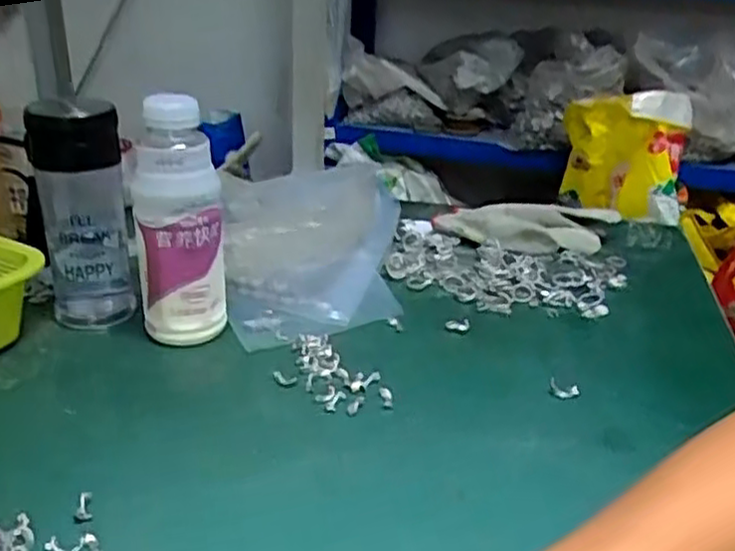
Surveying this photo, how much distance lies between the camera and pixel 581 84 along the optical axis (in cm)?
178.1

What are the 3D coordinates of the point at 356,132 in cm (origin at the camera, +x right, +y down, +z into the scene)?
(-3.1, -39.9, 204.1)

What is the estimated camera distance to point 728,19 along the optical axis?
1.68 meters

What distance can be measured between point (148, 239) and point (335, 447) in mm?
215

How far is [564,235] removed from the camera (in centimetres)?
81.4

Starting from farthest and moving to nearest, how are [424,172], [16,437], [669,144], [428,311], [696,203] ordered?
[424,172]
[696,203]
[669,144]
[428,311]
[16,437]

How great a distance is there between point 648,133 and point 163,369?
1333 millimetres

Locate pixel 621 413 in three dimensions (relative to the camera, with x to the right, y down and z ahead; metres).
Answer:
(0.195, 0.106, 0.562)

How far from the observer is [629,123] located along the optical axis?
5.193 ft

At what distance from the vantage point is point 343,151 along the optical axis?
2000 millimetres

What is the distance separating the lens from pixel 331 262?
2.294 feet

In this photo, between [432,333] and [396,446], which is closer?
[396,446]

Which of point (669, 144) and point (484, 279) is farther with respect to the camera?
point (669, 144)

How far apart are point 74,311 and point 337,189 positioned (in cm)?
31.2

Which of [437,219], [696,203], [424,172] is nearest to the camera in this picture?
[437,219]

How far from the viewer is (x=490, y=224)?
81.1cm

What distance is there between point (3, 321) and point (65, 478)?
0.561 ft

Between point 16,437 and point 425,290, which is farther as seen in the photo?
point 425,290

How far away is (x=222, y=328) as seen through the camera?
24.40 inches

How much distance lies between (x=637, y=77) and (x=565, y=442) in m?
1.51

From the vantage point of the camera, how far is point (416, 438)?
517 mm

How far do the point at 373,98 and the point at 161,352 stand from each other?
1516mm

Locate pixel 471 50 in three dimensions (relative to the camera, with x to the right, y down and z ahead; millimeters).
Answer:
(276, -596, 1929)
